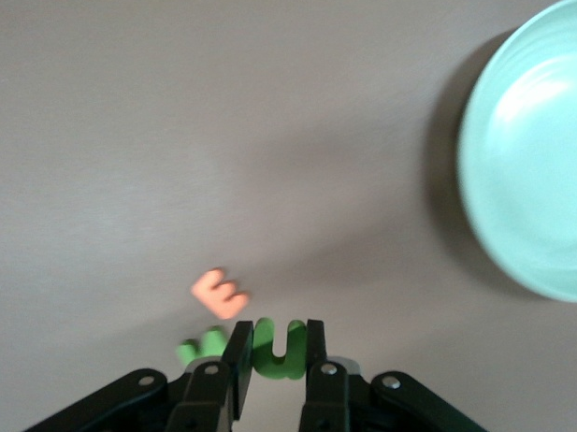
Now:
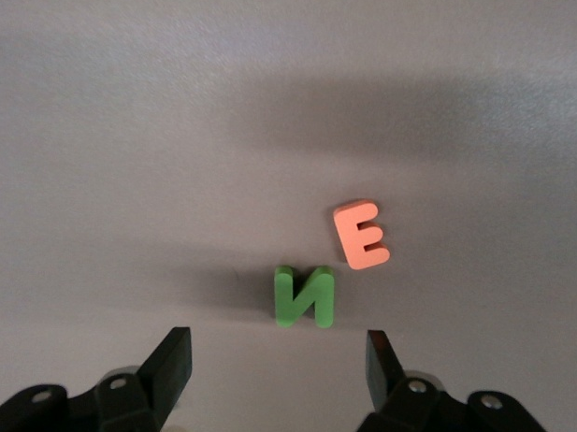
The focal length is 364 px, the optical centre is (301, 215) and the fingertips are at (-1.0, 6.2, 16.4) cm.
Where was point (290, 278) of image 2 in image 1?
[190, 346]
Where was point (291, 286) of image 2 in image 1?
[193, 350]
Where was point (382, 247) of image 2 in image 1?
[238, 295]
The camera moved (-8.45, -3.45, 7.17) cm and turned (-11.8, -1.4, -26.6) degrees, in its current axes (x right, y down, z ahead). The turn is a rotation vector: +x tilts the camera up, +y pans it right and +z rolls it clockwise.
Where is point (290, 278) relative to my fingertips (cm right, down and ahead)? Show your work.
Same point in image 1: (190, 346)
Lens distortion: small
With the camera's turn undone = (190, 346) rotated by (11.8, 1.4, 26.6) degrees = (175, 210)
Disparity in x = 175 - 290 = -115 px
Pixels from centre = 175 - 301 = -126 px
Depth = (focal length × move right - pixels from centre × move ahead) / disparity = (364 × (-8.45) - (-126) × 7.17) / (-115) = (-3075.8 - (-903.42)) / (-115) = -2172.38 / (-115) = 18.9 cm
Right of the camera = (x - centre x) × depth / focal length = (290 - 301) × 18.9 / 364 = -0.6 cm
Down from the camera = (y - centre y) × depth / focal length = (278 - 215) × 18.9 / 364 = 3.3 cm
From the fingertips = (right, down, depth) - fingertips = (-0.6, 3.3, 18.9) - (-1.0, 6.2, 16.4) = (0.4, -2.9, 2.5) cm
If I closed now, would that point be between the fingertips? no
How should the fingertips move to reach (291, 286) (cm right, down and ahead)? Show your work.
Same point in image 1: (193, 350)
Lens distortion: small
With the camera's turn undone = (193, 350) rotated by (11.8, 1.4, 26.6) degrees = (176, 215)
Disparity in x = 176 - 291 = -115 px
Pixels from centre = 176 - 301 = -125 px
Depth = (focal length × move right - pixels from centre × move ahead) / disparity = (364 × (-8.45) - (-125) × 7.17) / (-115) = (-3075.8 - (-896.25)) / (-115) = -2179.55 / (-115) = 19.0 cm
Right of the camera = (x - centre x) × depth / focal length = (291 - 301) × 19.0 / 364 = -0.5 cm
Down from the camera = (y - centre y) × depth / focal length = (286 - 215) × 19.0 / 364 = 3.7 cm
From the fingertips = (right, down, depth) - fingertips = (-0.5, 3.7, 19.0) - (-1.0, 6.2, 16.4) = (0.5, -2.5, 2.6) cm
If I closed now, would that point be between the fingertips? no
